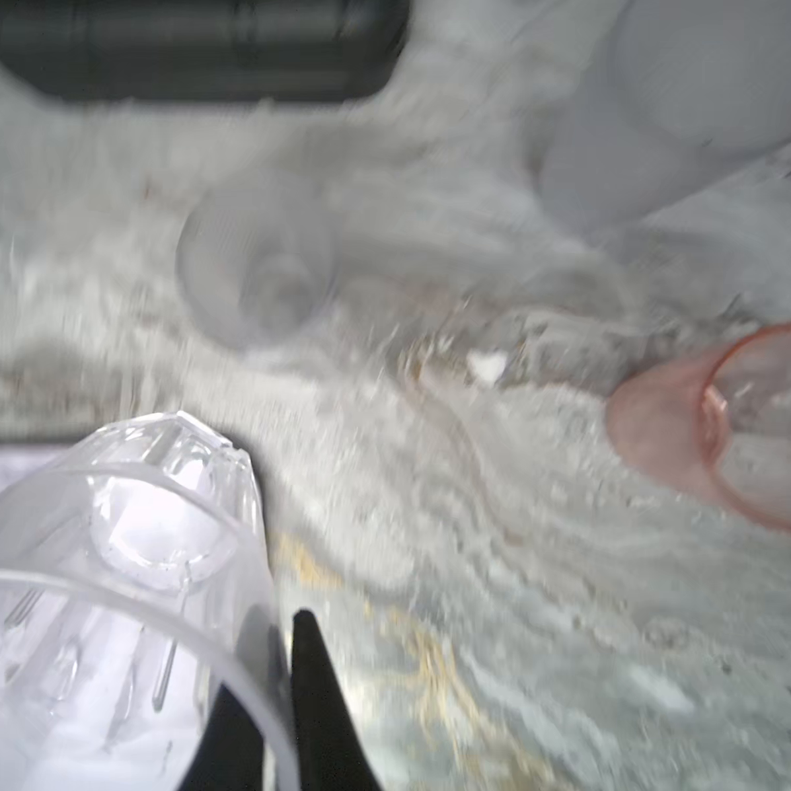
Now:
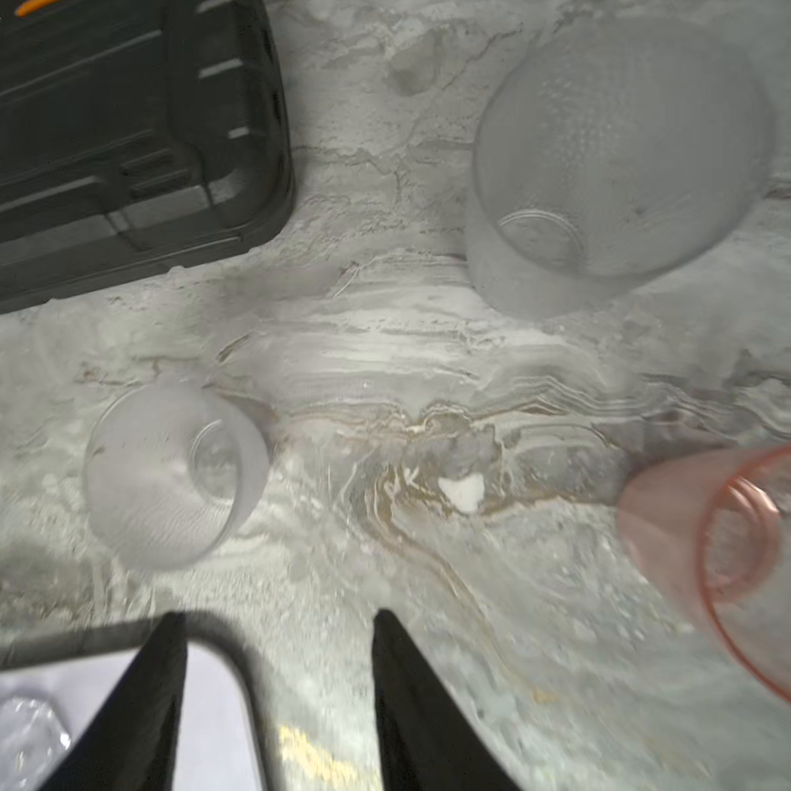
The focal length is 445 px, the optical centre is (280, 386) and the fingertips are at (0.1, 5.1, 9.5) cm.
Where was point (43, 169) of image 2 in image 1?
out of view
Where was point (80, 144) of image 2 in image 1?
out of view
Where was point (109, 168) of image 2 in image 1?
out of view
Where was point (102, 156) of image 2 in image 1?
out of view
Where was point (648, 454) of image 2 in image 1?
[645, 362]
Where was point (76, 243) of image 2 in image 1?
[188, 38]
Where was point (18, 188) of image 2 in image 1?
out of view
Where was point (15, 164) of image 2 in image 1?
out of view
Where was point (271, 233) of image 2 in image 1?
[369, 92]
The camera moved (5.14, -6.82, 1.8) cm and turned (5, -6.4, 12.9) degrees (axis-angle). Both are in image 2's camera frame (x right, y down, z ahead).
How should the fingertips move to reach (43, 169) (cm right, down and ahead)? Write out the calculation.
Same point in image 1: out of view, so can't triangulate
Estimated depth ≈ 23.3 cm
Right of the camera ≈ -12.4 cm
Down from the camera ≈ -10.6 cm
From the fingertips = (right, down, depth) - fingertips = (-12.4, -10.6, 23.3) - (0.1, 5.1, 9.5) = (-12.5, -15.7, 13.8) cm
Is that point where the fingertips would close? no
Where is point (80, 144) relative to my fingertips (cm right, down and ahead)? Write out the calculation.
Same point in image 1: out of view, so can't triangulate
Estimated depth ≈ 22.7 cm
Right of the camera ≈ -10.2 cm
Down from the camera ≈ -11.5 cm
From the fingertips = (right, down, depth) - fingertips = (-10.2, -11.5, 22.7) - (0.1, 5.1, 9.5) = (-10.3, -16.6, 13.2) cm
Is that point where the fingertips would close? no
